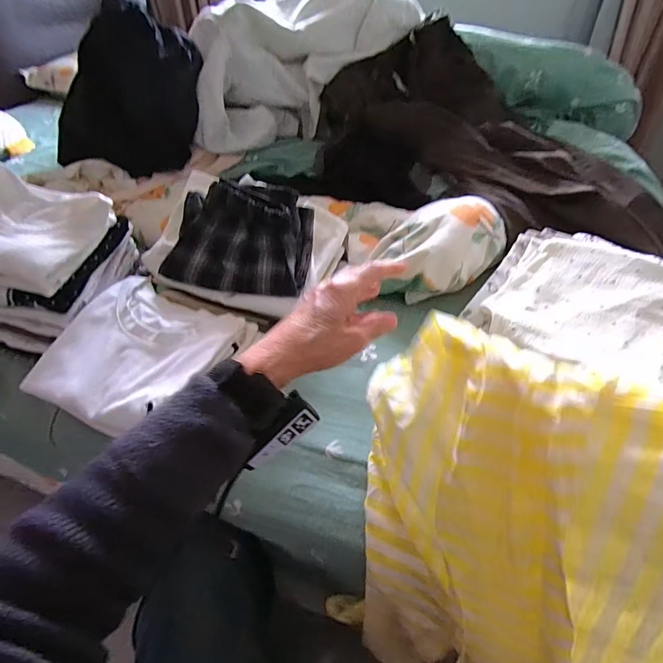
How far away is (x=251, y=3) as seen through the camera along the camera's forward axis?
795 mm

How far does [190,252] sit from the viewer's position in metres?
0.567

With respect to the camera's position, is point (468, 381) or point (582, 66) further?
point (582, 66)

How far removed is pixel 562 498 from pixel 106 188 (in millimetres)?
916

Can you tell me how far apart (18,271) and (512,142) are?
34.17 inches

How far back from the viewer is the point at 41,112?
1352 millimetres

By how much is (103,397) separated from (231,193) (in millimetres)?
321

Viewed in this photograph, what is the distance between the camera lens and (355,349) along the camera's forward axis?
31.7cm

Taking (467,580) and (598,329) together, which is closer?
(467,580)

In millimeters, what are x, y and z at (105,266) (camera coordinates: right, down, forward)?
(-324, -93, 562)

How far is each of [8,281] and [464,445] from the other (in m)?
0.562

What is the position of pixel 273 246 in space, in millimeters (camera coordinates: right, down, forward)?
(-81, -119, 549)

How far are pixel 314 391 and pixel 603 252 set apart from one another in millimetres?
484

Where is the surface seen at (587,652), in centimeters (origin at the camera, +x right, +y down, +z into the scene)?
(20.5, 25.7, 31.4)

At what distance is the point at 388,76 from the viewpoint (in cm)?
82.3

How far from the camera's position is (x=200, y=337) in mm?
507

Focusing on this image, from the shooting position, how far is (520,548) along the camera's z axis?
1.055 feet

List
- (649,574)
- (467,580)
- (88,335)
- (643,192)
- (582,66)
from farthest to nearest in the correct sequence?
(582,66)
(643,192)
(88,335)
(467,580)
(649,574)

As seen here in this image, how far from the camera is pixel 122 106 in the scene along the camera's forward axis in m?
0.737

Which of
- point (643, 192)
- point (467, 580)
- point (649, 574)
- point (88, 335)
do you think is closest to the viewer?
point (649, 574)

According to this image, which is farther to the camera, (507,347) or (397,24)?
(397,24)

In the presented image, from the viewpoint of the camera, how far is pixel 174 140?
2.587ft

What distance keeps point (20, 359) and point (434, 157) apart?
80.4 cm
